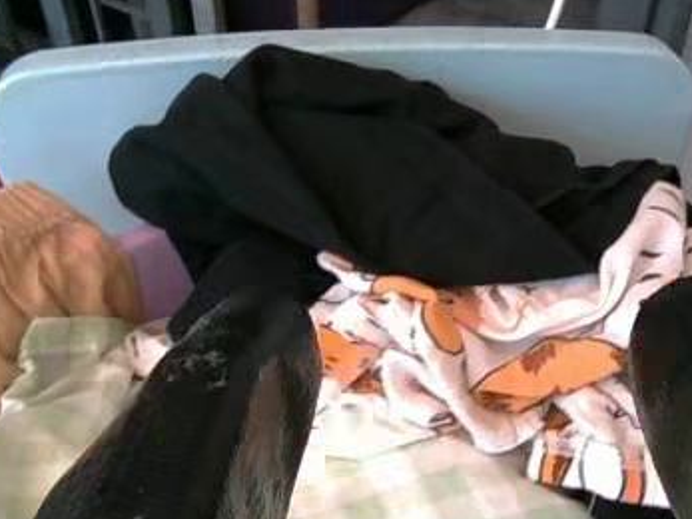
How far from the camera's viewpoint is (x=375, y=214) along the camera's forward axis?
1.069ft

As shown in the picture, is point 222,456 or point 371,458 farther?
point 371,458

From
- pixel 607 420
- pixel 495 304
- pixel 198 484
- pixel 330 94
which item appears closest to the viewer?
pixel 198 484

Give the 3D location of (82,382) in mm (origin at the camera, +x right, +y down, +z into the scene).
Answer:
(-109, 51, 345)

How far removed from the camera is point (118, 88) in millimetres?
405

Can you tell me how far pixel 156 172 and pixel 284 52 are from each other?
7.8 cm

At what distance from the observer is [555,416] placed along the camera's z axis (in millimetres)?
293

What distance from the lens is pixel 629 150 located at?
44.2 centimetres

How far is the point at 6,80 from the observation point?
41.1cm

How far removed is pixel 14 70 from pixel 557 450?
1.034 ft

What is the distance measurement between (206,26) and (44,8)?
225 mm

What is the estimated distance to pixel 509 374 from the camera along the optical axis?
0.963 ft

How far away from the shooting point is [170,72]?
40.2cm

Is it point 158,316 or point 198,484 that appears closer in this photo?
point 198,484

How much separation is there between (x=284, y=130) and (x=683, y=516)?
0.28 m

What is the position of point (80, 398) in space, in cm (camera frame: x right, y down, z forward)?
(-10.6, 5.6, 33.5)

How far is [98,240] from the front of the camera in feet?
1.23

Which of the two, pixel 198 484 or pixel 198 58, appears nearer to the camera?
pixel 198 484

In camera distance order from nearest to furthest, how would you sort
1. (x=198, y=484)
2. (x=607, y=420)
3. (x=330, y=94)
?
(x=198, y=484)
(x=607, y=420)
(x=330, y=94)

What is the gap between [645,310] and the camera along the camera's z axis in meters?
0.10

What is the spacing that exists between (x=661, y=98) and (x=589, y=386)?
0.21 m

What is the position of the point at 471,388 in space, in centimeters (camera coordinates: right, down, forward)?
(4.7, 4.8, 29.5)

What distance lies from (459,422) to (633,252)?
0.296 ft
